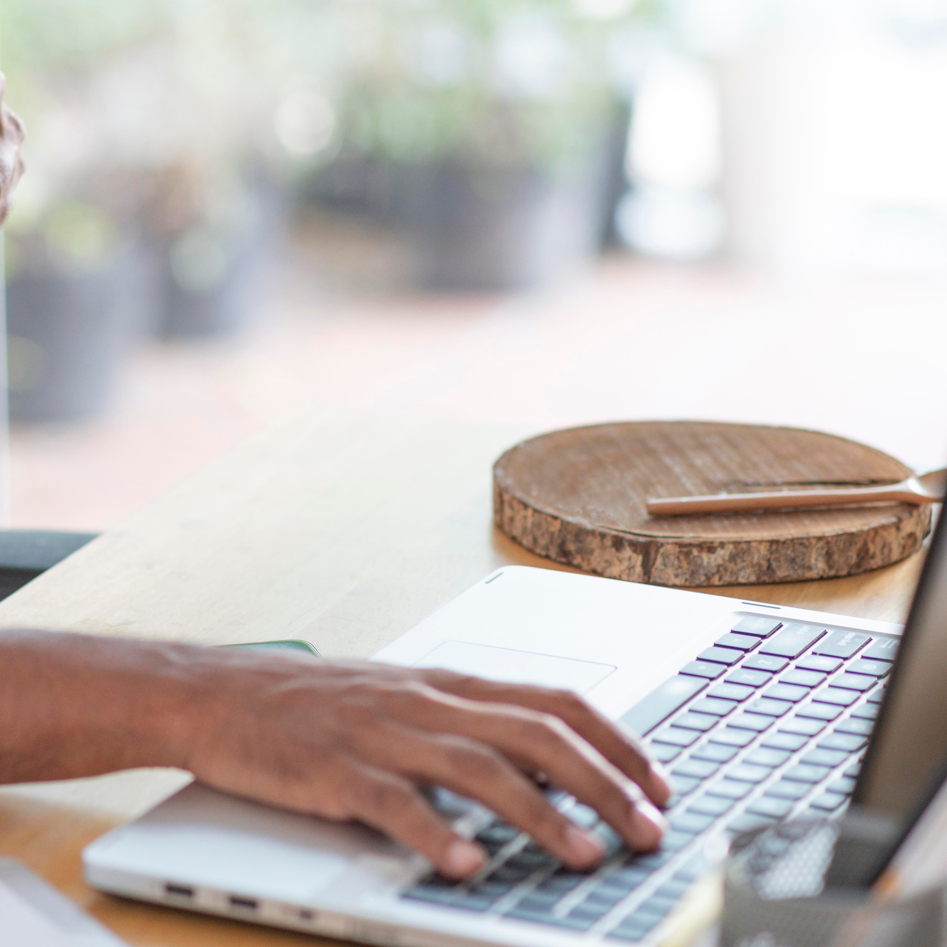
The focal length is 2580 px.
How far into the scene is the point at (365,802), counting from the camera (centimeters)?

91.8 cm.

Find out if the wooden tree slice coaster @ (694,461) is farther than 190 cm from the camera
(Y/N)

N.

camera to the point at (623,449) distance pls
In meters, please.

1.347 m.

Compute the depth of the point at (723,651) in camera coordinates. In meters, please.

1.079 m.

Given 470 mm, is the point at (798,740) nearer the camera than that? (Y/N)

N.

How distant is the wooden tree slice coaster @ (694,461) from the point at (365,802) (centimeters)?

46.9 cm.

